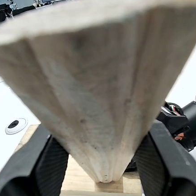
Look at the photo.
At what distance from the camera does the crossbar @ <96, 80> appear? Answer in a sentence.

Relative to the camera, the crossbar @ <96, 80> sits at a depth of 4 centimeters.

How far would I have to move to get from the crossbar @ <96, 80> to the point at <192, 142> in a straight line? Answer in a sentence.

The real-world distance between the crossbar @ <96, 80> and the point at <192, 142> is approximately 19 centimeters.

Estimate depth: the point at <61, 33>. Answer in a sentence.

The depth of the point at <61, 33> is 3 centimeters.

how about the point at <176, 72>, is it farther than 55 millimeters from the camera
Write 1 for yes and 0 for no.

0

